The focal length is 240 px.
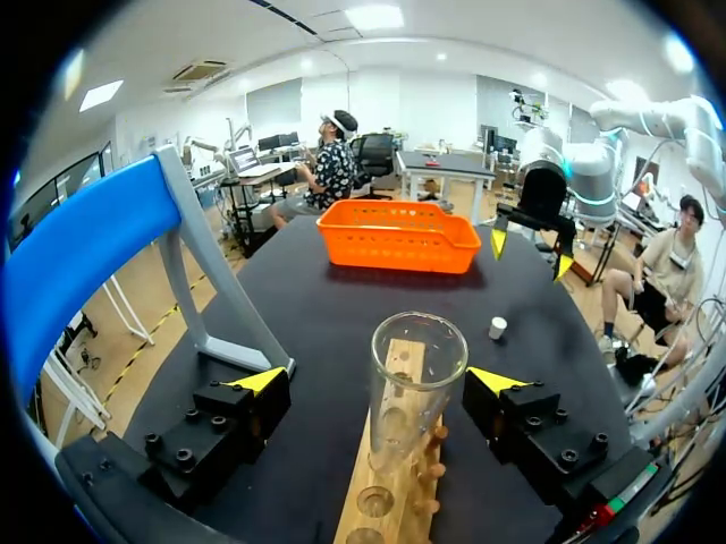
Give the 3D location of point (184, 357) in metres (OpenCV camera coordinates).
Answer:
(-0.288, 0.112, 0.267)

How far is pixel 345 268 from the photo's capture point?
1.487ft

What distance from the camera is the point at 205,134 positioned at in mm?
3407

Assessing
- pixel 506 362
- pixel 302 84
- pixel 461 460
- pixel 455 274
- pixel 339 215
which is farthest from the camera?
pixel 302 84

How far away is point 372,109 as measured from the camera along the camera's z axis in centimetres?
399.2

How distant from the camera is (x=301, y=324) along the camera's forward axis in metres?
0.335

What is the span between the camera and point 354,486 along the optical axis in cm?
10.6

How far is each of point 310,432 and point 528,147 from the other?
0.570 metres

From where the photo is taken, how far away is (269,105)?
13.504 ft

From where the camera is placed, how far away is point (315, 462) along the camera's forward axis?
0.591ft

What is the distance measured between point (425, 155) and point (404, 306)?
87.98 inches

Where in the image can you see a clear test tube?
(419, 353)

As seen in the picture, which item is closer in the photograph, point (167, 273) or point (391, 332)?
point (391, 332)

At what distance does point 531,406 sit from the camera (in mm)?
59

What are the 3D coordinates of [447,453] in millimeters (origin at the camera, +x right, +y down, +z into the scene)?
(71, 168, 186)

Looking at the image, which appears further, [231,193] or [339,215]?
[231,193]

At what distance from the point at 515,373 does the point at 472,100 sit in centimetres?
541.2

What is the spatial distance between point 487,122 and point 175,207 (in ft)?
18.122
